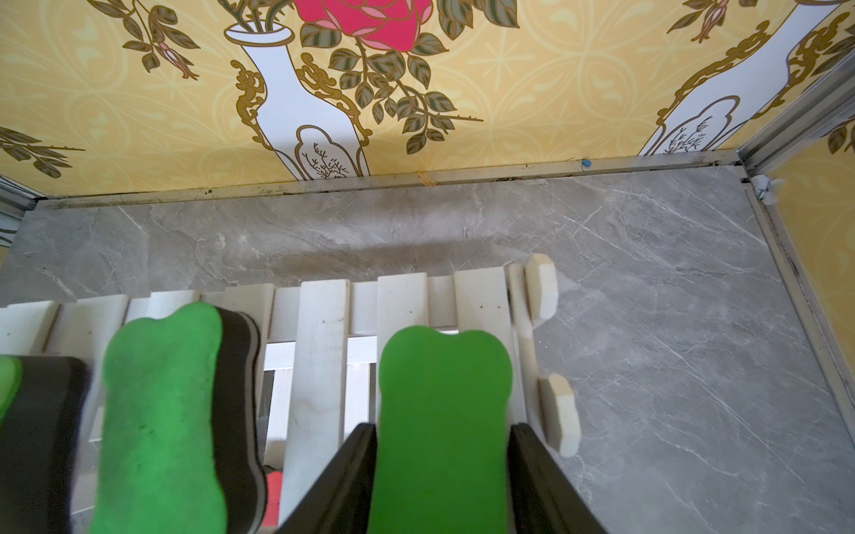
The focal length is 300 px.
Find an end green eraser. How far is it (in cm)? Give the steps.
Position in the image: (443, 378)
Edge pixels: (378, 429), (507, 432)
Apparent size = √((507 - 378)² + (432 - 429)²) = 129 px
Physical size ≈ 3.7 cm
Depth = focal length · physical size / apparent size = 300 · 3.7 / 129 = 8.6 cm
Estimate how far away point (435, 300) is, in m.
0.119
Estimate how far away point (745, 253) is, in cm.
40.9
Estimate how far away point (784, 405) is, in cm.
34.6
